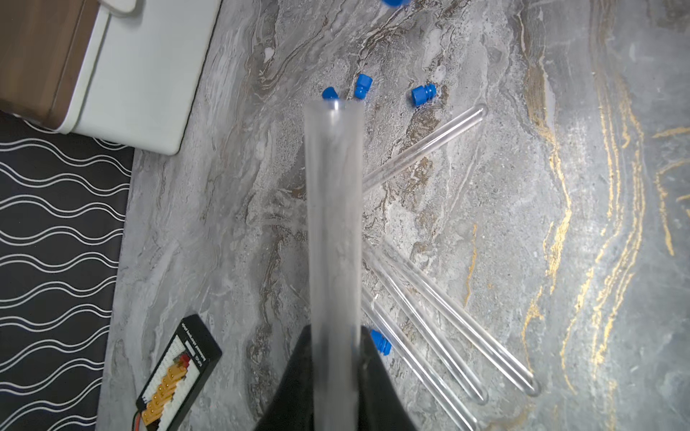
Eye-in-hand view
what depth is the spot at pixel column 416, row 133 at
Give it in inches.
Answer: 9.4
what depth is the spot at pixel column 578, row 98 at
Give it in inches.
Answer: 7.5
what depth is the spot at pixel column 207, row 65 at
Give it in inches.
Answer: 15.5
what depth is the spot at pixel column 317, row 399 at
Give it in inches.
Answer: 2.4
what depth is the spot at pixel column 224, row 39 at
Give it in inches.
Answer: 15.0
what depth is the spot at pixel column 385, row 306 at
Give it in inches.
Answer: 9.1
